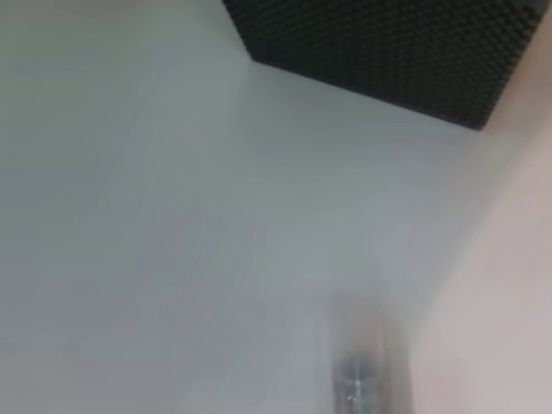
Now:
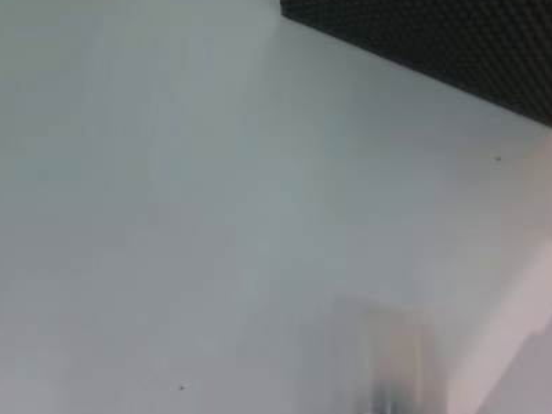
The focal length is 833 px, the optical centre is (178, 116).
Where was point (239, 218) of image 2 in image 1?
[229, 227]
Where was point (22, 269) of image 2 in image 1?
[58, 285]
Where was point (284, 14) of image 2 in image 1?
[254, 59]
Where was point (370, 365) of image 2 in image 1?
[344, 338]
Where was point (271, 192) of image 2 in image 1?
[253, 204]
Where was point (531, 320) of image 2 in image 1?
[474, 290]
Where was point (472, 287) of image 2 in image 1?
[423, 267]
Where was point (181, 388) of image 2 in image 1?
[192, 371]
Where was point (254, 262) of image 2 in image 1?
[244, 262]
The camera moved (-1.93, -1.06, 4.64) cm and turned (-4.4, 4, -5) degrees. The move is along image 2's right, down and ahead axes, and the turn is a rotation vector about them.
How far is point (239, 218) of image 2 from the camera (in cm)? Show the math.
Same point in image 1: (229, 227)
Lens distortion: small
With the camera's turn undone = (229, 227) rotated by (4.4, -4, 5) degrees = (164, 164)
Shift in x = 164 - 239 = -75 px
Pixels from centre = 164 - 178 = -14 px
Depth = (focal length × move right - pixels from centre × move ahead) / shift = (833 × (-1.93) - (-14) × 4.64) / (-75) = (-1607.69 - (-64.96)) / (-75) = -1542.73 / (-75) = 20.6 cm
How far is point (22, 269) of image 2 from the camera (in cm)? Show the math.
Same point in image 1: (58, 285)
Lens distortion: small
With the camera's turn undone = (58, 285) rotated by (4.4, -4, 5) degrees = (-12, 208)
Shift in y = 208 - 269 = -61 px
Pixels from centre = 208 - 116 = 92 px
Depth = (focal length × move down - pixels from centre × move ahead) / shift = (833 × (-1.06) - 92 × 4.64) / (-61) = (-882.98 - 426.88) / (-61) = -1309.86 / (-61) = 21.5 cm
